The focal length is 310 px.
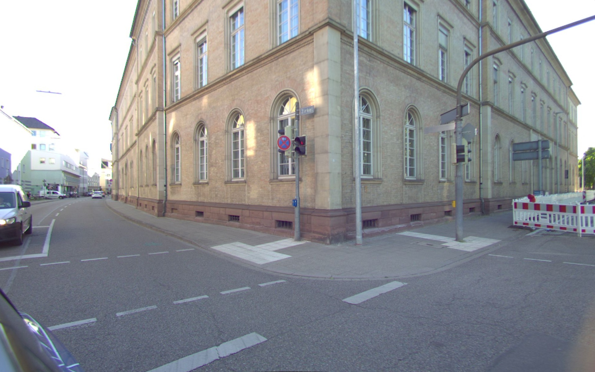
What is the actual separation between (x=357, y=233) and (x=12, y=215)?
10022 millimetres

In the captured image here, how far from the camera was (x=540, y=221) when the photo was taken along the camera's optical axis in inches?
537

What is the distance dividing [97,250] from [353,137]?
777 centimetres

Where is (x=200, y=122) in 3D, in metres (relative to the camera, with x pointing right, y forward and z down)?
(-4.33, 14.40, -2.81)

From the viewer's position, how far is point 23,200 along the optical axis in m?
10.5

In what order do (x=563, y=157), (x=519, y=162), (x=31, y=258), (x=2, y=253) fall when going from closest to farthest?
(x=31, y=258) < (x=2, y=253) < (x=519, y=162) < (x=563, y=157)

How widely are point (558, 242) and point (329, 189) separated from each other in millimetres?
7268

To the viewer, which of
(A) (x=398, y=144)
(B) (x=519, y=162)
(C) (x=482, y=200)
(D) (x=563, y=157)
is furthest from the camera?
(D) (x=563, y=157)

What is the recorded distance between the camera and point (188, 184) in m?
15.3

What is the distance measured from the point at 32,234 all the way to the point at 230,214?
7.31m

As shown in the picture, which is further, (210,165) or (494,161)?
(494,161)

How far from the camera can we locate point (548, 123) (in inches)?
1108

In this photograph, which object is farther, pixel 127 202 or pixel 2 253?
pixel 127 202

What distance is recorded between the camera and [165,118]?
689 inches

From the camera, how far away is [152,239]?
419 inches

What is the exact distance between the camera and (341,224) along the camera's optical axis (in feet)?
27.9

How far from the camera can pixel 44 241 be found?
31.8 feet

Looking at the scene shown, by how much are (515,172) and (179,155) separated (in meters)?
21.3

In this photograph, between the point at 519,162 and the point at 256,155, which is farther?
the point at 519,162

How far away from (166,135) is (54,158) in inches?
2813

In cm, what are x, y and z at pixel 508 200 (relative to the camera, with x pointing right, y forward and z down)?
(1324, 1904, 94)

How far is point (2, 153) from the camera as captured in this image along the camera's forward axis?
42667 millimetres

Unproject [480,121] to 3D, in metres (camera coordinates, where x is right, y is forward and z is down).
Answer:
(10.15, 16.76, -3.31)
